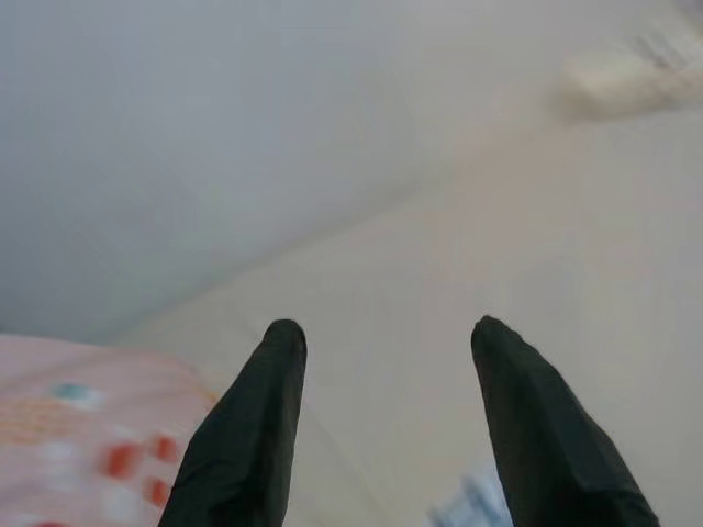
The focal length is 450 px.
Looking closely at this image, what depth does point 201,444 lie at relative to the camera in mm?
67

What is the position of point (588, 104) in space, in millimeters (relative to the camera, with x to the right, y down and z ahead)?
(458, -310, 881)

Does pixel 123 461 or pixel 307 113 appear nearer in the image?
pixel 123 461

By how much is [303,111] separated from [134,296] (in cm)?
45.6

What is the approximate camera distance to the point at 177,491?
6.3 centimetres

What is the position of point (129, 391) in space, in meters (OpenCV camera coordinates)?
(-0.184, 0.105, 0.362)

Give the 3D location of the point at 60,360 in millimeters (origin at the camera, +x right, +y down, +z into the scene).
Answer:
(-235, 79, 356)

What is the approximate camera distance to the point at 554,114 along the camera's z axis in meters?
0.901

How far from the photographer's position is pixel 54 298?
0.777m

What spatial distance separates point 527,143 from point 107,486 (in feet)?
2.552

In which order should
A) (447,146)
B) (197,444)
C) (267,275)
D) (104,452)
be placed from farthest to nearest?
(447,146)
(267,275)
(104,452)
(197,444)

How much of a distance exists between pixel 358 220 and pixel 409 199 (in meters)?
0.095

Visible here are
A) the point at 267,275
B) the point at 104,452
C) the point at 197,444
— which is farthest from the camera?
the point at 267,275

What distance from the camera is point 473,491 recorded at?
0.876 feet

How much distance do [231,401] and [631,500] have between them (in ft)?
0.198

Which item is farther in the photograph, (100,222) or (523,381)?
(100,222)

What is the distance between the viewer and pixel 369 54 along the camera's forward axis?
83.4 cm

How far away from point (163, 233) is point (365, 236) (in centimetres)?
36.8

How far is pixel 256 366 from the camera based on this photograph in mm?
82

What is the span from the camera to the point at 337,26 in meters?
0.809

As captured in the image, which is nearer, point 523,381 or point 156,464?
point 523,381

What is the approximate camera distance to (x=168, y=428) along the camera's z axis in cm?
34.5

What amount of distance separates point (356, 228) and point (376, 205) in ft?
0.263
